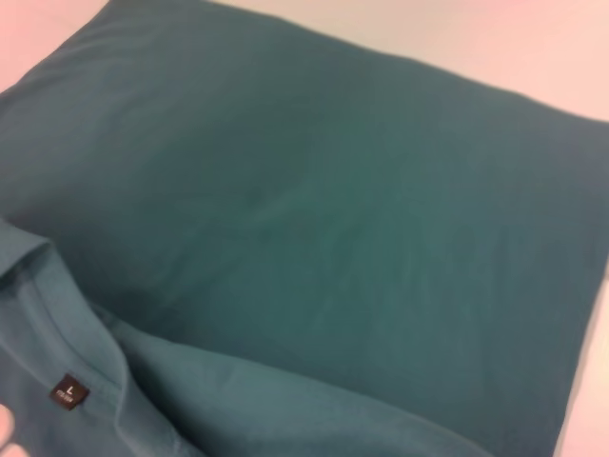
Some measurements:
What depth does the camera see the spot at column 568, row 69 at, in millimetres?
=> 538 millimetres
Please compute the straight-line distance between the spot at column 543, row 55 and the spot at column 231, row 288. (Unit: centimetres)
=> 37.4 centimetres
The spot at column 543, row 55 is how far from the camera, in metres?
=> 0.551 metres
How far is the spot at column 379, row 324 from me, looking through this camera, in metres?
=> 0.383 metres
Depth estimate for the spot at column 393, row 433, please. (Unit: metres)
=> 0.324 metres
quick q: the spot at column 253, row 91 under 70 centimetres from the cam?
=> yes
